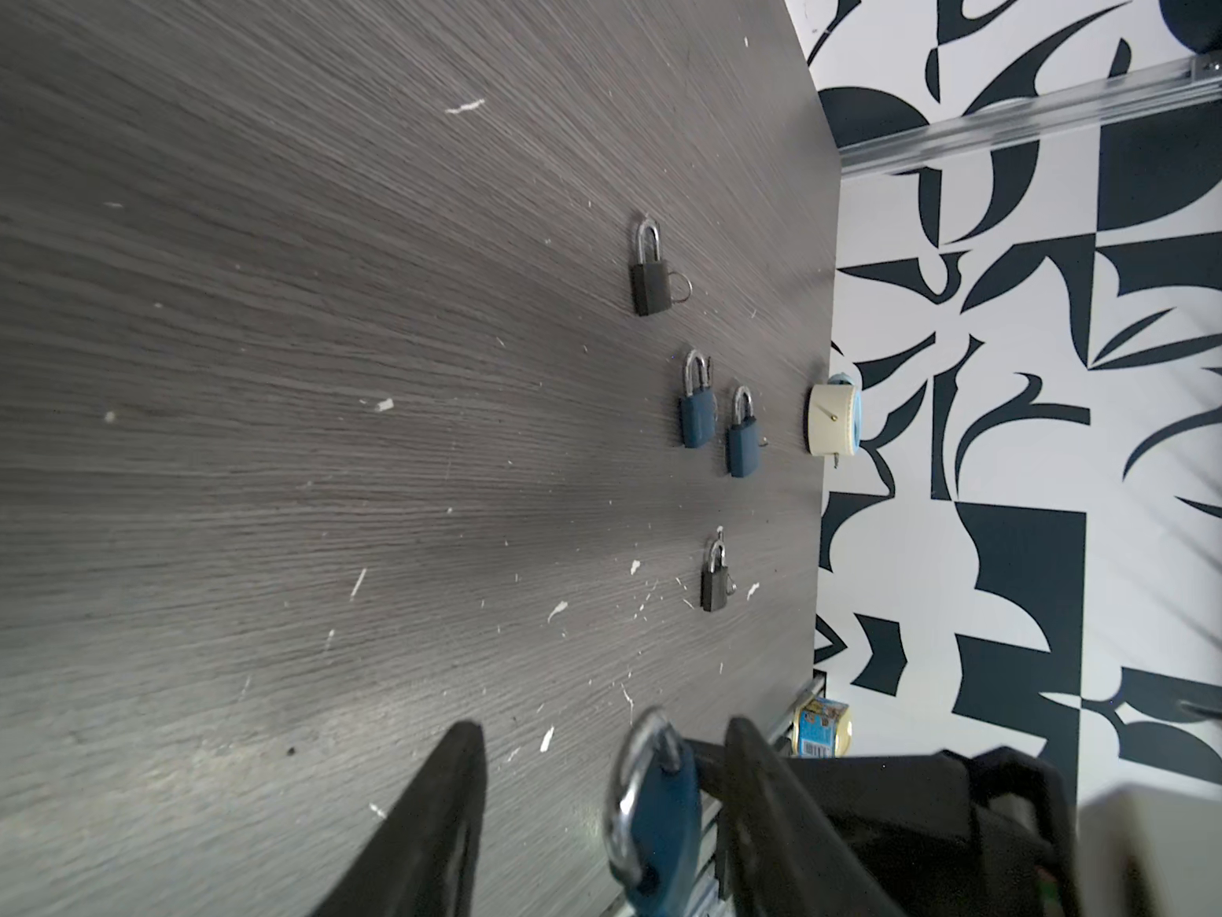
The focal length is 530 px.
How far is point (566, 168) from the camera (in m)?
0.262
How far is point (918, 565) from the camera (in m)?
0.740
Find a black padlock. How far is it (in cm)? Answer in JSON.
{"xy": [649, 273], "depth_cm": 31.4}
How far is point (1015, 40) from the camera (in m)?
0.610
